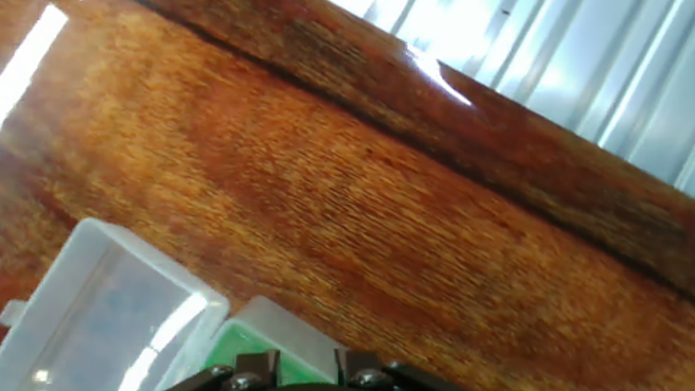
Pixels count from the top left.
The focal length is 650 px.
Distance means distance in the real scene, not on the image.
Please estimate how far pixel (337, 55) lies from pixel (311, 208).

I'd say 108 millimeters.

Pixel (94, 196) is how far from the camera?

About 444 millimeters.

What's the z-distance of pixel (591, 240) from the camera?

Its depth is about 455 millimeters.

